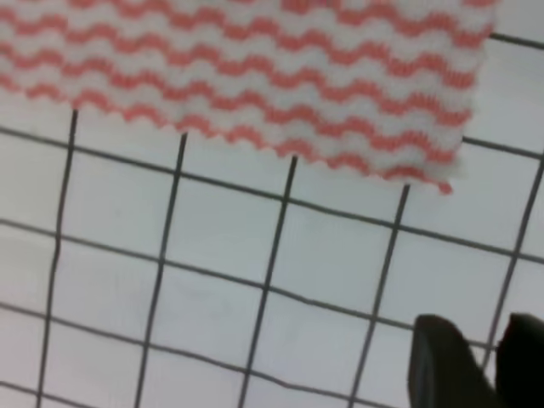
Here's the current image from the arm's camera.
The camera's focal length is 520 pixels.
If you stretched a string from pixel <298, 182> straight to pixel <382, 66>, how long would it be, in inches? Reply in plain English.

The vector from pixel <298, 182> to pixel <382, 66> has a length of 2.1 inches.

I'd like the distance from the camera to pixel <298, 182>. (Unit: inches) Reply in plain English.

Pixel <298, 182> appears at a camera distance of 8.1 inches.

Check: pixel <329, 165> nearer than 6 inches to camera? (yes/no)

No.

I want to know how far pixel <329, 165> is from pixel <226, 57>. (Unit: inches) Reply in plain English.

Measured in 3D, the distance from pixel <329, 165> to pixel <226, 57> is 2.2 inches.

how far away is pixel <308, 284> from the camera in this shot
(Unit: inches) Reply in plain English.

The camera is separated from pixel <308, 284> by 8.4 inches.

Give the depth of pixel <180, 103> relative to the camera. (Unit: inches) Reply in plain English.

Pixel <180, 103> has a depth from the camera of 8.1 inches.

